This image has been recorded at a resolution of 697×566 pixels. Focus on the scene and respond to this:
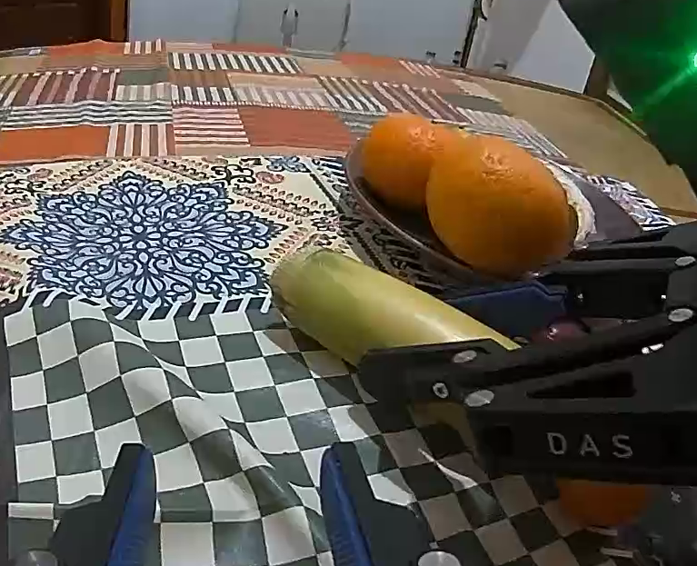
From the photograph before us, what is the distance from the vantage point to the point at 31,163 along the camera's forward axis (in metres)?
0.66

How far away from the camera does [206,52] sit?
3.904 feet

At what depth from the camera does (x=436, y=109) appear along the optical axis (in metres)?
1.14

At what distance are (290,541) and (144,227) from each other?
0.18 metres

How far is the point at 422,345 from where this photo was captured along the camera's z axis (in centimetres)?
17.5

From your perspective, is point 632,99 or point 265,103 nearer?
point 632,99

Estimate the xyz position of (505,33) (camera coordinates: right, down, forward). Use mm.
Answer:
(695, -1038, 2122)

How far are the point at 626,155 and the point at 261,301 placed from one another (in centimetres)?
132.6

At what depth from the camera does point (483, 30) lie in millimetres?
2111

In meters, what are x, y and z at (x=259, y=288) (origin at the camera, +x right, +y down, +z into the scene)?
(-0.039, 0.002, 0.246)

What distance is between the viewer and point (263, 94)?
1004mm

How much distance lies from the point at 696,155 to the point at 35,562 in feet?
0.44

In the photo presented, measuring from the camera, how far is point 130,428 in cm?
16.7

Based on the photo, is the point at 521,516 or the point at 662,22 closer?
the point at 662,22

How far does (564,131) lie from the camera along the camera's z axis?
50.13 inches

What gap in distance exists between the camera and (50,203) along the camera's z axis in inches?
10.75

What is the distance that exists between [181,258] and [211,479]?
12.7 cm

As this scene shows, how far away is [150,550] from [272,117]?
2.805ft

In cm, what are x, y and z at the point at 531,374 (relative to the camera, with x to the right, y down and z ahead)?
(4.7, 2.2, 13.7)

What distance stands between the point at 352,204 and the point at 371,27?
2118mm

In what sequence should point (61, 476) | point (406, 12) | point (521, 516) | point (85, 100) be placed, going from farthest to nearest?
1. point (406, 12)
2. point (85, 100)
3. point (521, 516)
4. point (61, 476)

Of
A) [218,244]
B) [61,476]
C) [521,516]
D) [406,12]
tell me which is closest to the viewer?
[61,476]

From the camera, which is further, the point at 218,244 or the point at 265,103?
the point at 265,103
